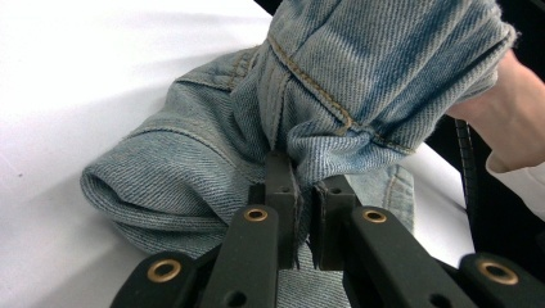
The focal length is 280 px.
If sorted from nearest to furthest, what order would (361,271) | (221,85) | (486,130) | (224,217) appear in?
(361,271) → (224,217) → (221,85) → (486,130)

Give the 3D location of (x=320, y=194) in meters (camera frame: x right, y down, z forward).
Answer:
(0.014, 0.012, 0.080)

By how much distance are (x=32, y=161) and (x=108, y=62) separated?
83mm

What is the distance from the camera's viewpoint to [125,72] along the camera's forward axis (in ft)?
0.554

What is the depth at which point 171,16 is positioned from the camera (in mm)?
249

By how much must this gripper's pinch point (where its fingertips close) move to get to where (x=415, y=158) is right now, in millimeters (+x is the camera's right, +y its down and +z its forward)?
(167, -2, 229)

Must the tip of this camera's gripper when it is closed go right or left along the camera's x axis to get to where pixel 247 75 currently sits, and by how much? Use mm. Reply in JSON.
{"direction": "left", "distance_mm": 21}

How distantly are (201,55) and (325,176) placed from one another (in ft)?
0.607

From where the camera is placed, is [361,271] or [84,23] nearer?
[361,271]

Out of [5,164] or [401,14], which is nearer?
[401,14]

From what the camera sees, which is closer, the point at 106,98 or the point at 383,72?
the point at 383,72

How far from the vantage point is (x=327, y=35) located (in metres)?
0.085

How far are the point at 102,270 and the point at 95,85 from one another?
10.1 centimetres

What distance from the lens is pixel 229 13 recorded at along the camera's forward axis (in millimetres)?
330

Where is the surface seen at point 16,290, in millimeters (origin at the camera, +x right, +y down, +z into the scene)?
(-76, 40, 82)

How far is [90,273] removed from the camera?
0.095 metres

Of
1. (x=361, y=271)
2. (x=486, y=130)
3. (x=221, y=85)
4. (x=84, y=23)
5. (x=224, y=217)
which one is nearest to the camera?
(x=361, y=271)

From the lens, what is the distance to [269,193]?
7.8 cm

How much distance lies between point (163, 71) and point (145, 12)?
7.8 centimetres

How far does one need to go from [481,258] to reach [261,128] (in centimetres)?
8.4

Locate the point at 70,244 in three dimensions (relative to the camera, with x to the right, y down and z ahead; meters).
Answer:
(-0.071, 0.032, 0.097)

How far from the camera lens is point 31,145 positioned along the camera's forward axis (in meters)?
0.111

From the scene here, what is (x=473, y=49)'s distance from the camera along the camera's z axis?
82 millimetres

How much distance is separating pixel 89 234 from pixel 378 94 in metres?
0.112

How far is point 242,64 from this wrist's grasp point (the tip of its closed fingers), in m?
0.069

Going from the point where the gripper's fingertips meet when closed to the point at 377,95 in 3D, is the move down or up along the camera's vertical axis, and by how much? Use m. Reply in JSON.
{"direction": "up", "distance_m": 0.025}

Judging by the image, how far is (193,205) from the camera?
0.090m
